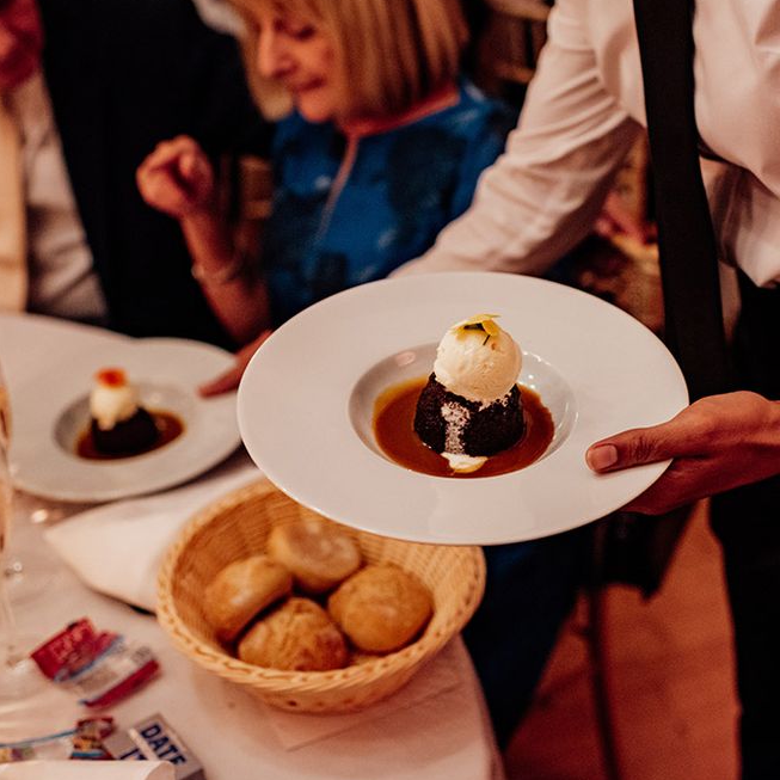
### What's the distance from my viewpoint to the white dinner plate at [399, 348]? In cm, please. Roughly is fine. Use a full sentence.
Looking through the camera, the white dinner plate at [399, 348] is about 112 cm away.

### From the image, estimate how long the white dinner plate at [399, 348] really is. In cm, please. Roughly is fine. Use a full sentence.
Physically, the white dinner plate at [399, 348] is about 30 cm in length.

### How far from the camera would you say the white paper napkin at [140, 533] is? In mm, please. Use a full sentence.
The distance from the camera to the white paper napkin at [140, 533] is 1258 mm.

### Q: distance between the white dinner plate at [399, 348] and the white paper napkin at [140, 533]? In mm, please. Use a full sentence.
The real-world distance between the white dinner plate at [399, 348] and the white paper napkin at [140, 533] is approximately 287 mm.

